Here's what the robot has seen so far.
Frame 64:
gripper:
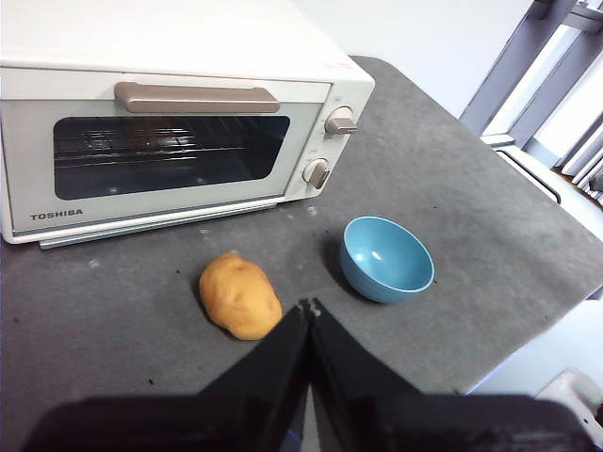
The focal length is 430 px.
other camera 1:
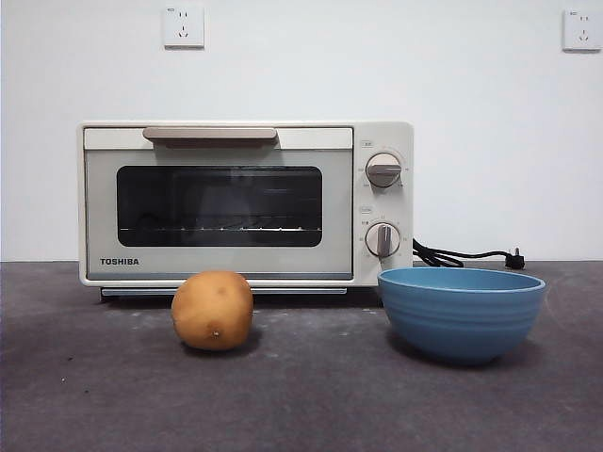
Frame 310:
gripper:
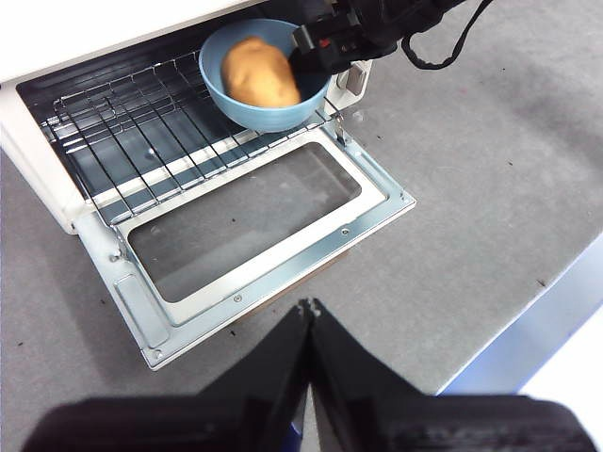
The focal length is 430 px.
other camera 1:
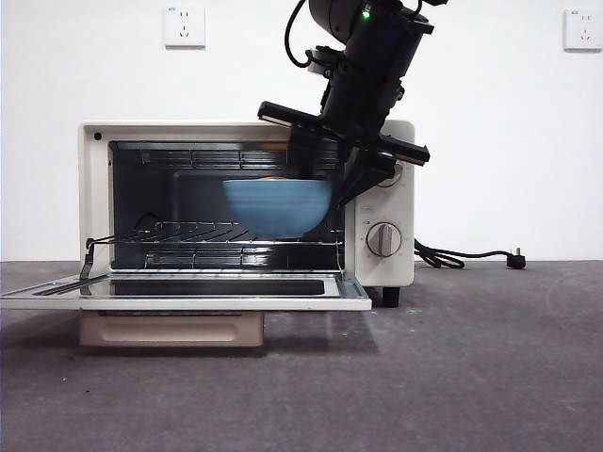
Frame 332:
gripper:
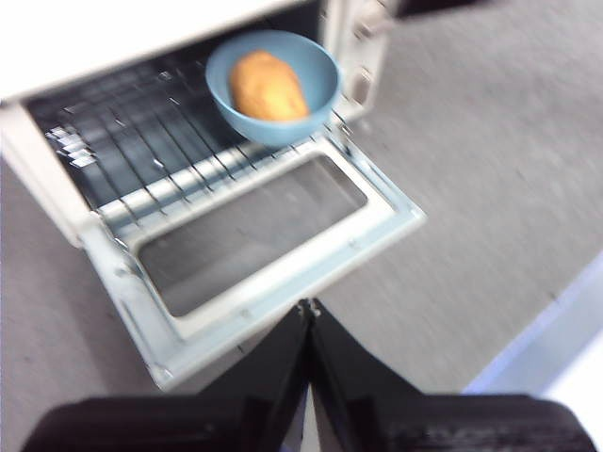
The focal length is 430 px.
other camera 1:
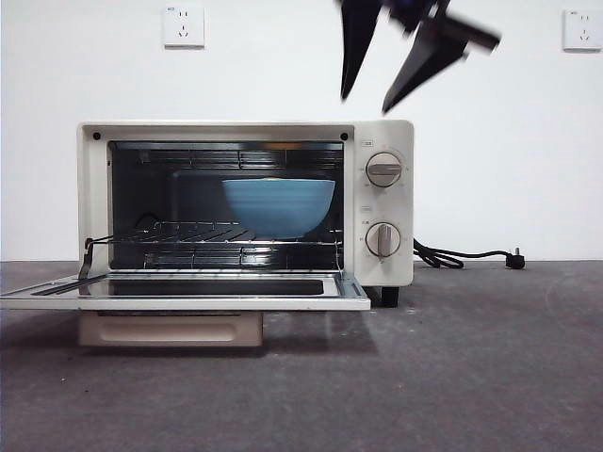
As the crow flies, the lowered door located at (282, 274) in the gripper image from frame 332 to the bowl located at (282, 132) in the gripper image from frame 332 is 5.1 inches.
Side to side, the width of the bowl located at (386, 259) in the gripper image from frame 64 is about 4.6 inches.
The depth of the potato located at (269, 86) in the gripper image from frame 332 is 15.4 inches.
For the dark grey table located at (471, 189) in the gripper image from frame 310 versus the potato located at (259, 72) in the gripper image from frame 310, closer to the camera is the potato.
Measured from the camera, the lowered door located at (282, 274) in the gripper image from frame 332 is 15.3 inches away.
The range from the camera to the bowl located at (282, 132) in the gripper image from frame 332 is 15.1 inches.
